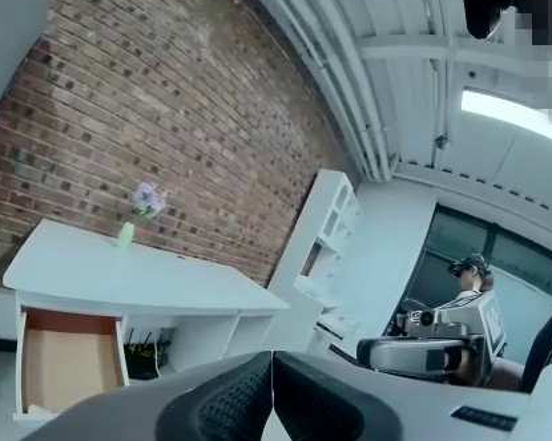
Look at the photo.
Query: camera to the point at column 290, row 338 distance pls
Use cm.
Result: roughly 161.4 centimeters
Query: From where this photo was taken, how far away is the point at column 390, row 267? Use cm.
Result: roughly 251.6 centimeters
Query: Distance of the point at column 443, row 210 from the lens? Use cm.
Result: roughly 265.3 centimeters
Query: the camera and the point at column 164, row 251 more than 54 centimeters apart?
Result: yes
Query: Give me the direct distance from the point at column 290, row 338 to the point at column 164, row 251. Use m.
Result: roughly 1.305 meters
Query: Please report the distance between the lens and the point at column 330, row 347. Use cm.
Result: roughly 245.1 centimeters
